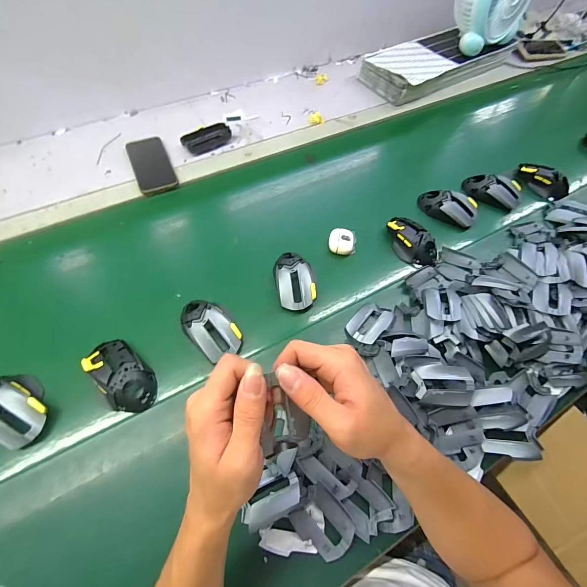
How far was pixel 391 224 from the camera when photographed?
0.617 m

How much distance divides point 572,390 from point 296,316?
17.37 inches

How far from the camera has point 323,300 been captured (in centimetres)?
55.6

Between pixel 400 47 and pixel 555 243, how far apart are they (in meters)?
0.649

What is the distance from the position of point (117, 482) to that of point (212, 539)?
248mm

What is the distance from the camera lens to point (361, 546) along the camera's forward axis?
0.403 m

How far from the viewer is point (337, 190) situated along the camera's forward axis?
71.4 centimetres

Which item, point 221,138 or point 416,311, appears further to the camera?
point 221,138

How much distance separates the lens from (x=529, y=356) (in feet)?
1.635

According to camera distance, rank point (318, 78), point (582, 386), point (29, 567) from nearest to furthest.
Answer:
point (29, 567)
point (582, 386)
point (318, 78)

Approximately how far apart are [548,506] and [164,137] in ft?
3.175

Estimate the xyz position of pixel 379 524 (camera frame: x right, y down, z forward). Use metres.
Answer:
(0.109, 0.294, 0.414)

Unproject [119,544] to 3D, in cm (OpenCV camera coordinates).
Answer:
(-21.1, 30.5, 39.5)

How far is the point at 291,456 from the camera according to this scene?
42.7cm

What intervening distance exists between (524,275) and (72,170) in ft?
2.955

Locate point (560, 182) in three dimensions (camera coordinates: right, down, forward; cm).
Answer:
(57.8, -24.1, 70.3)

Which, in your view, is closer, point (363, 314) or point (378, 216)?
point (363, 314)

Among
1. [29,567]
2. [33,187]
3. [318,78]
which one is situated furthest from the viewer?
[318,78]

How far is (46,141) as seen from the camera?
711 millimetres

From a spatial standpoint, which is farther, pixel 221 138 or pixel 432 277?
pixel 221 138

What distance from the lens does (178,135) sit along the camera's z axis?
0.718 m

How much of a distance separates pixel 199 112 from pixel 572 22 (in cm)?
129.4

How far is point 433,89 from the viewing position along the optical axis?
85.1 cm
